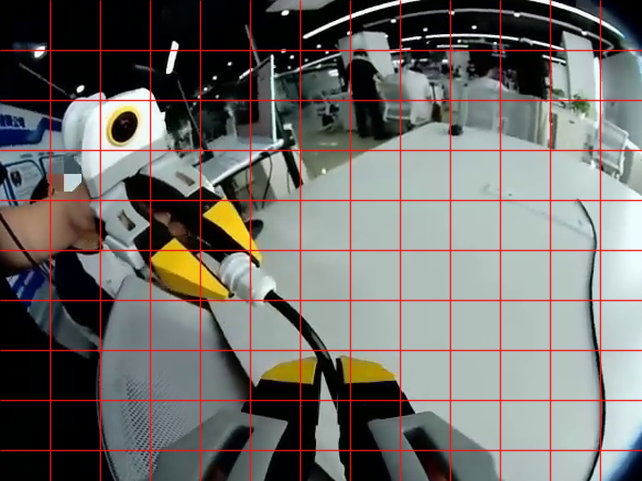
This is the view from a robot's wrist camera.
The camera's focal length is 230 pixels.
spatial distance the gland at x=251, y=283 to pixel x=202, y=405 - 215mm
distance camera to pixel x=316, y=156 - 3324mm
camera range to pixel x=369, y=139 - 3410mm
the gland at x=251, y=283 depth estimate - 114mm
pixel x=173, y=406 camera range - 166mm
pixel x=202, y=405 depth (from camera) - 195mm
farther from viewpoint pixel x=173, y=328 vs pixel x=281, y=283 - pixel x=281, y=283
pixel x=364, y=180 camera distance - 605mm
